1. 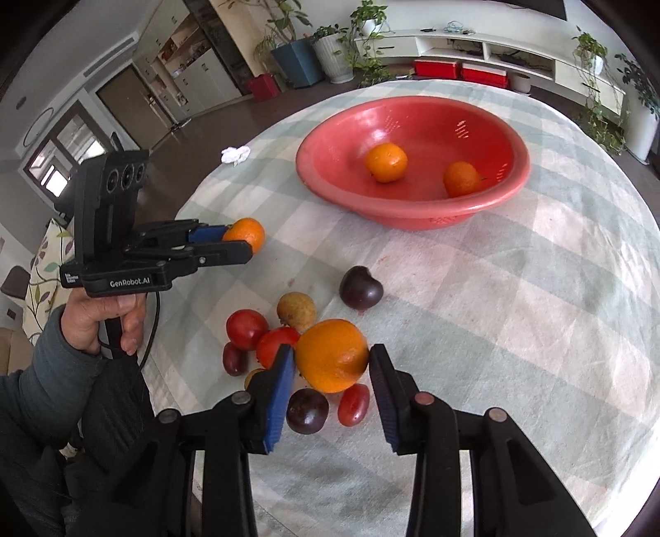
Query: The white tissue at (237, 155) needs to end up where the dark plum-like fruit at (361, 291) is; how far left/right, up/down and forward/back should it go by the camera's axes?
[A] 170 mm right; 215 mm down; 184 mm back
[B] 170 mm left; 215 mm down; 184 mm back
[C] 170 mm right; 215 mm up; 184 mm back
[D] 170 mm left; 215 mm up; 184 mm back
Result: [A] 170 mm right; 215 mm down; 184 mm back
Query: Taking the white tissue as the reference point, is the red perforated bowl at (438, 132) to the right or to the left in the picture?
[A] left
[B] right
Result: [B] right
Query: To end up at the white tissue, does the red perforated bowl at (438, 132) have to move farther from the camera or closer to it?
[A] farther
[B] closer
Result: [A] farther
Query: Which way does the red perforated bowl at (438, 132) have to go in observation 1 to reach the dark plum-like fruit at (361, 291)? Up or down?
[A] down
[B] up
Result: [A] down
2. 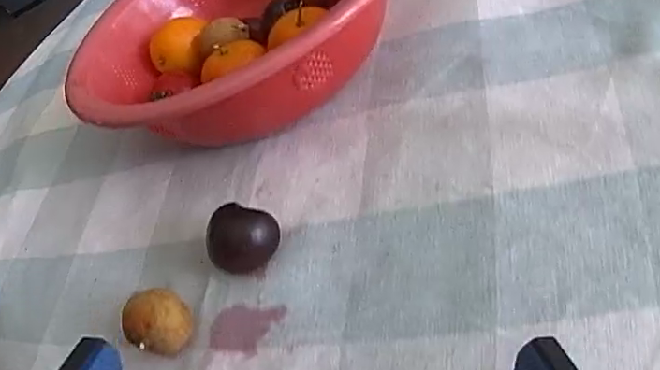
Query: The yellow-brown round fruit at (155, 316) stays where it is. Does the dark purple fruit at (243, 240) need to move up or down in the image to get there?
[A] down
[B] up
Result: [A] down
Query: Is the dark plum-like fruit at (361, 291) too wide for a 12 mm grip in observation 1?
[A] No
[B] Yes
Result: [B] Yes
